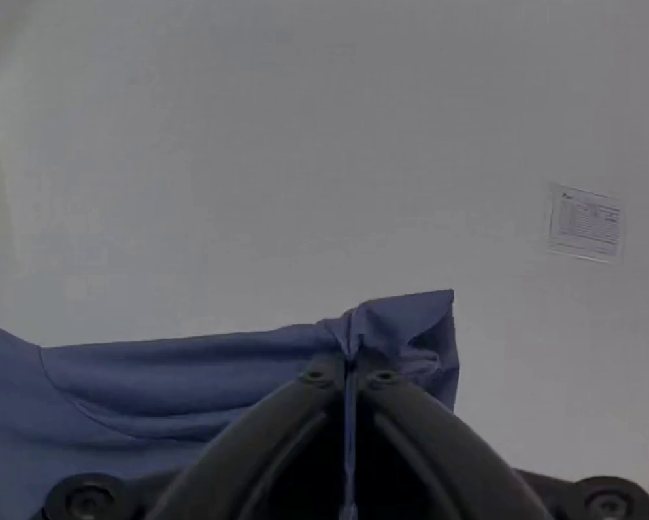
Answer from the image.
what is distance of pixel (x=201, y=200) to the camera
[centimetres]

86.2 centimetres

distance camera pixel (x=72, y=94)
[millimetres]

986 millimetres

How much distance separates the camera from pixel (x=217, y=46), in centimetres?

89.4 centimetres

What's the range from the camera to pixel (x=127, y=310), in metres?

0.874 metres

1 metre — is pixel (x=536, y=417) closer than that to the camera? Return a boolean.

True

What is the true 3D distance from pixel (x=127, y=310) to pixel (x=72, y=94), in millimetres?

757 millimetres

